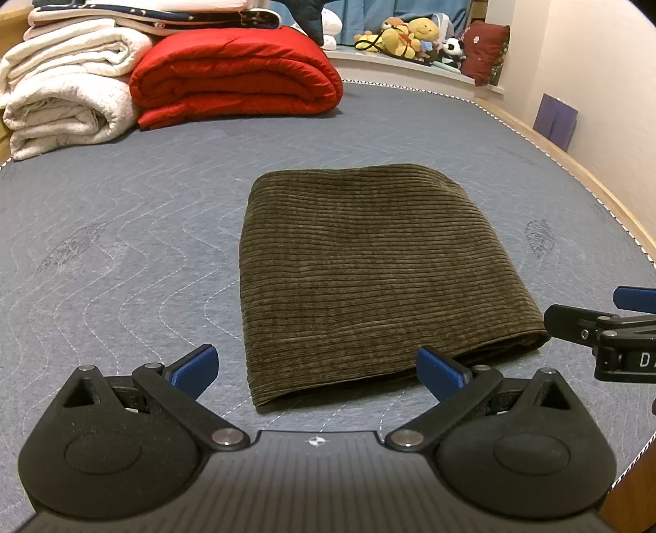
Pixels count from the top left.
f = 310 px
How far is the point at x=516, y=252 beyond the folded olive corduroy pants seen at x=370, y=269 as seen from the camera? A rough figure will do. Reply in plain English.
5 inches behind.
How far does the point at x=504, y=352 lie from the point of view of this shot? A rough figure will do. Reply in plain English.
12 inches, roughly.
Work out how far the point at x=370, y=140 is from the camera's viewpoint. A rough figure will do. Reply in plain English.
Looks like 27 inches.
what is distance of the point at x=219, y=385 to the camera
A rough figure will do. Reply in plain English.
The camera is 10 inches from the point at x=219, y=385.
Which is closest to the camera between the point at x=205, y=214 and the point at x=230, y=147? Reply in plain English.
The nearer one is the point at x=205, y=214.
